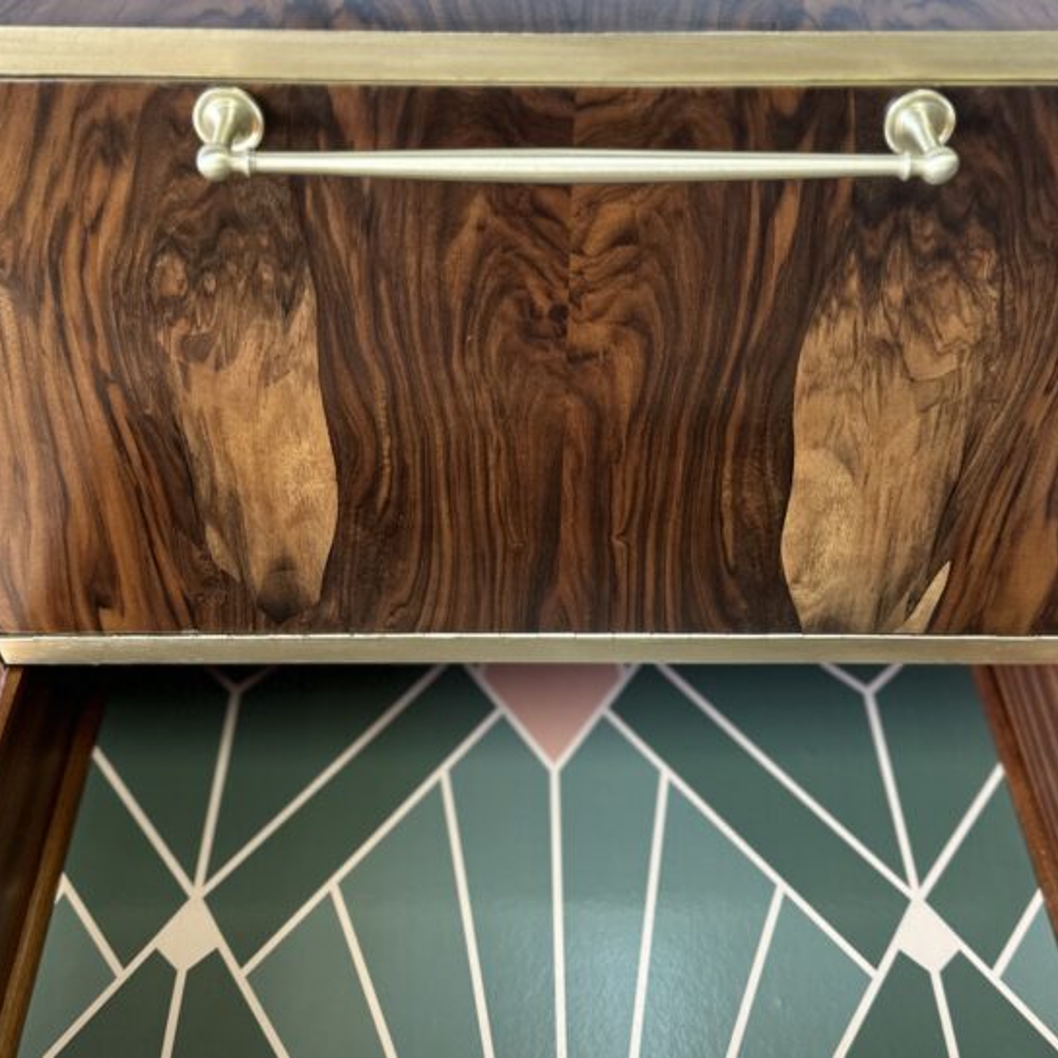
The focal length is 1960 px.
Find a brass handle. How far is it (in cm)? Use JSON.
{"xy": [527, 164], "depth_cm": 54.6}
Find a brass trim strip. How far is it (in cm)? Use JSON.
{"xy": [548, 649], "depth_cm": 67.9}
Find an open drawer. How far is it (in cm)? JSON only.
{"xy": [565, 870], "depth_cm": 69.2}
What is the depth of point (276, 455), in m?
0.621
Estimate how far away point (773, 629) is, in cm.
67.5
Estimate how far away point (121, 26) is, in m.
0.537
